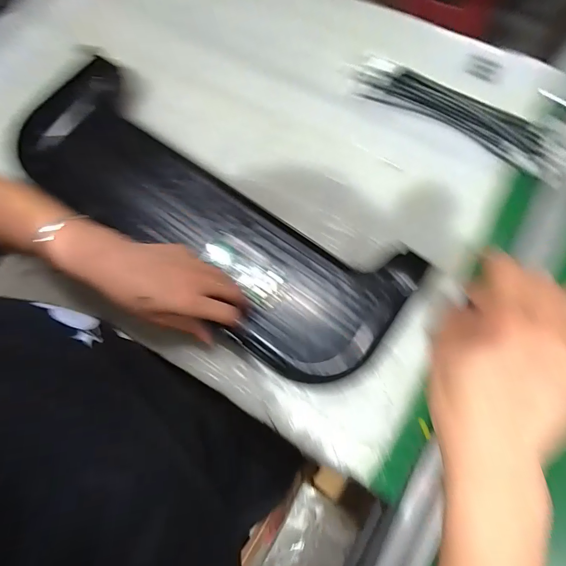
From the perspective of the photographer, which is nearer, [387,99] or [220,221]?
[220,221]

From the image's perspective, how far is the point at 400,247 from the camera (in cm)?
38.8

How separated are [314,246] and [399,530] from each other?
297mm

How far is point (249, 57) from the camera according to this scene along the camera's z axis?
512 millimetres

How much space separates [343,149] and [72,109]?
0.35 meters

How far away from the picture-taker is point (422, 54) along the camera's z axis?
0.51 metres

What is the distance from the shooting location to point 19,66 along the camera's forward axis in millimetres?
474

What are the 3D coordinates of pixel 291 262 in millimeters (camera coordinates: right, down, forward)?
(10, -23, 402)

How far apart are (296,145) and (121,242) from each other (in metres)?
0.26

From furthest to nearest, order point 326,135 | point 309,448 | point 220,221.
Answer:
point 326,135, point 220,221, point 309,448

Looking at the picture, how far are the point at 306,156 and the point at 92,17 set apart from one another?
14.49 inches

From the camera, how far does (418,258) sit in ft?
1.24

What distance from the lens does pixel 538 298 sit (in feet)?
0.65

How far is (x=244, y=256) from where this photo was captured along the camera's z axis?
407mm

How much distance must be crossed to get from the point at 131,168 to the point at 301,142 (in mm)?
216

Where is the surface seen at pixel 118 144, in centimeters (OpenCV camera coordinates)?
(-20.3, -17.1, 44.2)

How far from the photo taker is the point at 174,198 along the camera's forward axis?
430mm

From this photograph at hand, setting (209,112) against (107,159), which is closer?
(107,159)

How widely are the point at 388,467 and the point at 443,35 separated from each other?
56.7cm

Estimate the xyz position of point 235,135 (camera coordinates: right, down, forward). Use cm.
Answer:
(-6.3, -19.4, 46.8)

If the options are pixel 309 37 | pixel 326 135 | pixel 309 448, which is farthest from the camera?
pixel 309 37

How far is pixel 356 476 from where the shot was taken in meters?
0.36
